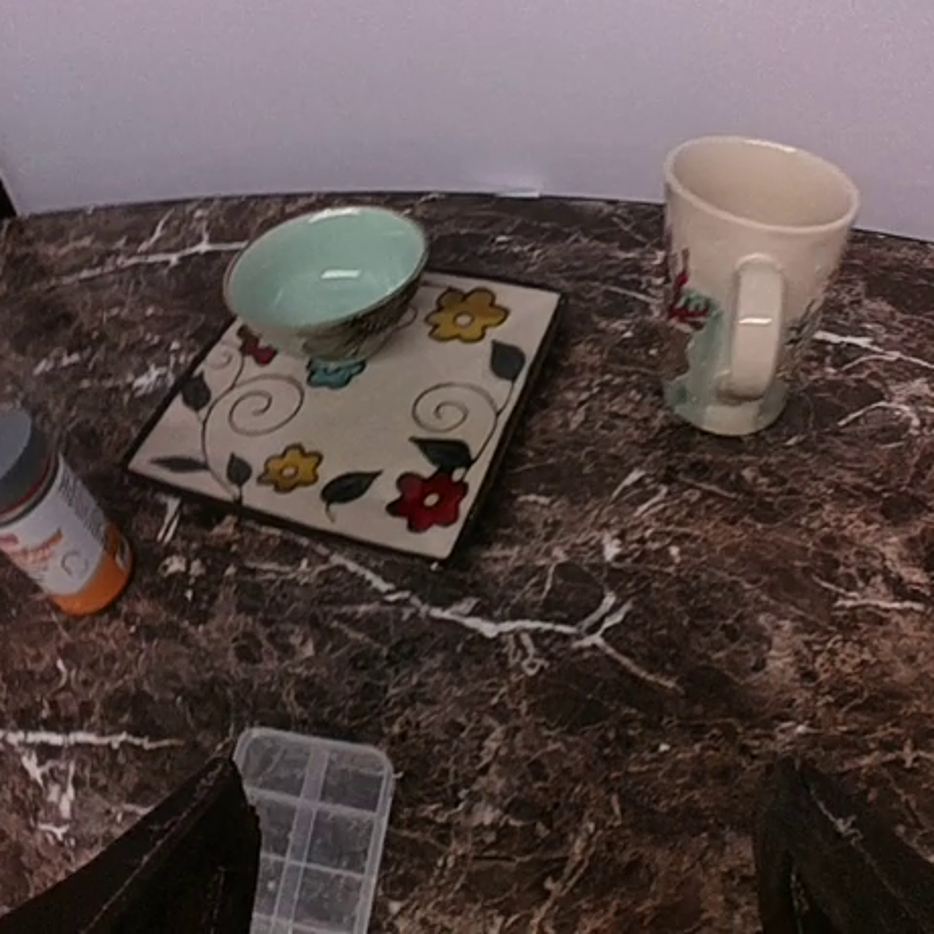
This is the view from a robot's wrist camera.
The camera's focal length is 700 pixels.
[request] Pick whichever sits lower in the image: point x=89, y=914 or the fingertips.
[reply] point x=89, y=914
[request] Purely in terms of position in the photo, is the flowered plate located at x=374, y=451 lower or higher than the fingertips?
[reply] higher
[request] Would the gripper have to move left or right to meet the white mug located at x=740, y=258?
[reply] right
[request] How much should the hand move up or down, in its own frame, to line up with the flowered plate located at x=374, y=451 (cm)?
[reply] down by 7.1 centimetres
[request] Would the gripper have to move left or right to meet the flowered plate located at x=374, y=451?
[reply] left
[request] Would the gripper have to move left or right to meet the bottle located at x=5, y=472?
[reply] left
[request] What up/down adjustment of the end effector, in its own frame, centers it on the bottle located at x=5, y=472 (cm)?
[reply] down by 2.4 centimetres
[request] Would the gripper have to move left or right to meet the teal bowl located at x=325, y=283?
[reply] left
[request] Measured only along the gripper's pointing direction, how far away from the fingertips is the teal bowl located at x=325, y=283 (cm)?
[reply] 35.2 centimetres
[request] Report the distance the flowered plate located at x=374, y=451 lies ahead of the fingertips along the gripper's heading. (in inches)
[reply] 10.4 inches
